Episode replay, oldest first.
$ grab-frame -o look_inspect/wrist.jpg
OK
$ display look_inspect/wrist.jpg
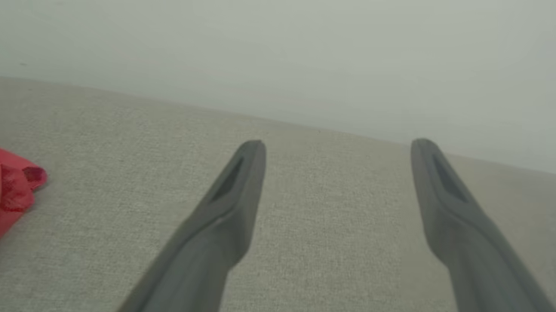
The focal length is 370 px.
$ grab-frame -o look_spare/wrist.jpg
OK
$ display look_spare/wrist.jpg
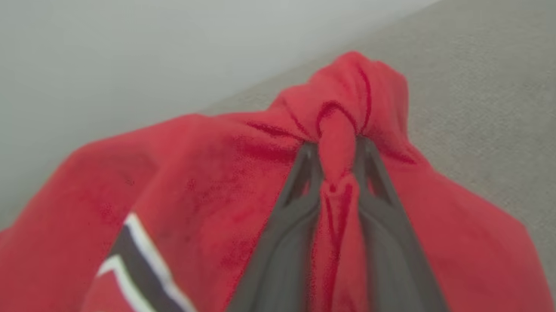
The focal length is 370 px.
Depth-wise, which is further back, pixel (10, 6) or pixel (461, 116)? pixel (10, 6)
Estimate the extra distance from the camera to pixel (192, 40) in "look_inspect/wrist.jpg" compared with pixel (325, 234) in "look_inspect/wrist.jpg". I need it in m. 0.274
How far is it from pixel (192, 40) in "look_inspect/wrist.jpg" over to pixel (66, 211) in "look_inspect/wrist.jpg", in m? 0.365
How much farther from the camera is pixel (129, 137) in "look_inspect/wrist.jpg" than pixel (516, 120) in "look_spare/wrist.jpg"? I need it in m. 0.109
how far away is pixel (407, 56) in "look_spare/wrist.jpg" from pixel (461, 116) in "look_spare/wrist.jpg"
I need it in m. 0.111
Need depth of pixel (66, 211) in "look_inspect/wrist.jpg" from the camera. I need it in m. 0.301
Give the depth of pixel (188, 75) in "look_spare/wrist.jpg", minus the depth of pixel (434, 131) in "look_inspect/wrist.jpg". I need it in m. -0.126
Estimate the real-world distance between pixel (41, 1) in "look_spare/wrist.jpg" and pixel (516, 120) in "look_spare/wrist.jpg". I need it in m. 0.472
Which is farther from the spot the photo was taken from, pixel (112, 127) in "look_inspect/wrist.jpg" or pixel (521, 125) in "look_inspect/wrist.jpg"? pixel (521, 125) in "look_inspect/wrist.jpg"
